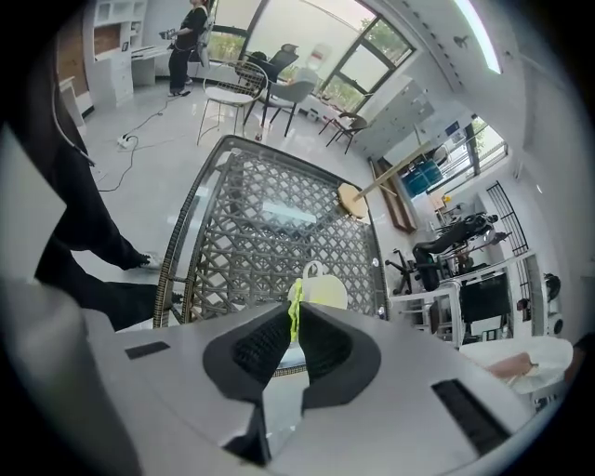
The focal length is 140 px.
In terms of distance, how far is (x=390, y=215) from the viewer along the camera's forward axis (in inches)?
81.60

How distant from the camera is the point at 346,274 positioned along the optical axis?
384 millimetres

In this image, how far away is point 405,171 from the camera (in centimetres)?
316.9

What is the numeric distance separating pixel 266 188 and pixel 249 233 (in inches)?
5.71

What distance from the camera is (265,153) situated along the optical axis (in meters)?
0.41

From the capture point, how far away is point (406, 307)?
1.44 metres

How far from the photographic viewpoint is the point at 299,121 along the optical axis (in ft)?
6.67

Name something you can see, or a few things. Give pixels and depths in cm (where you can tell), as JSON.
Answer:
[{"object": "star stick", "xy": [295, 300]}, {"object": "cup", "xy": [325, 291]}, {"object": "lattice table", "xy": [246, 218], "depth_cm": 30.6}]

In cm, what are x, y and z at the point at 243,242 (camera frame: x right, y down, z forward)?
(-11.5, 1.4, 28.3)

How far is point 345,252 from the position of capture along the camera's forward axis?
411mm

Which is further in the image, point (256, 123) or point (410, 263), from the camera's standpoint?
point (410, 263)

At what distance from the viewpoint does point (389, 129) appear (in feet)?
6.55

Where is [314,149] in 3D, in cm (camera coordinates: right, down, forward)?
(24.2, -123.9, 181.8)

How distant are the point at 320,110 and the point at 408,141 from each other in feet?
6.31

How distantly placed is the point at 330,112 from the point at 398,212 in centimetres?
216.8

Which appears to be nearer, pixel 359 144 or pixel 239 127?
pixel 239 127

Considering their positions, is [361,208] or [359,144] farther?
[359,144]

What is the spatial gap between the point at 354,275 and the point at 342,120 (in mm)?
2558
